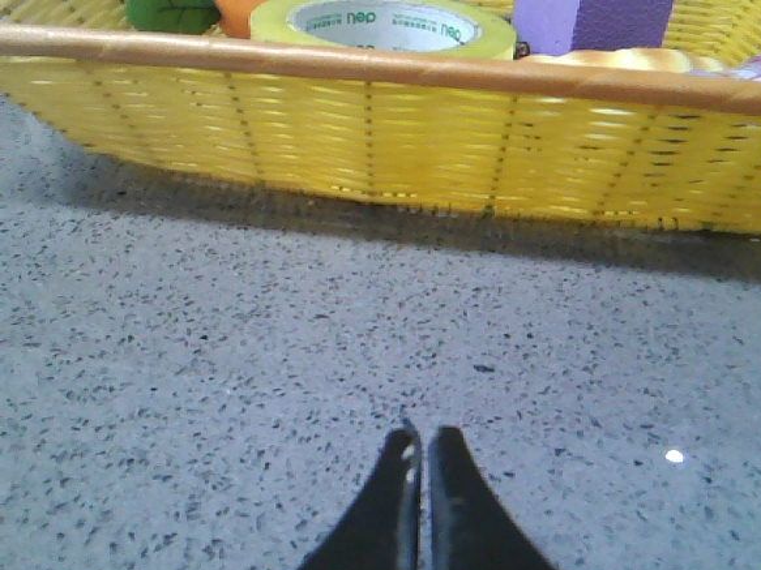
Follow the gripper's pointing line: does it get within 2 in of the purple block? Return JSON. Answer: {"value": false}
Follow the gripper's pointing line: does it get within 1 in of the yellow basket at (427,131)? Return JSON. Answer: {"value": false}
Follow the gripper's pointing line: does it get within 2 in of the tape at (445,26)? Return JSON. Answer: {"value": false}
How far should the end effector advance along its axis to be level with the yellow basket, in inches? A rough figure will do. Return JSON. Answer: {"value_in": 5}
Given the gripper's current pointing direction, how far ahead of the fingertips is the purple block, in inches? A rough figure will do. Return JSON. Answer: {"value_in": 11}
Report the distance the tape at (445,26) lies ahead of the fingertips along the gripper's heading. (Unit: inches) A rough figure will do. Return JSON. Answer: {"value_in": 9}
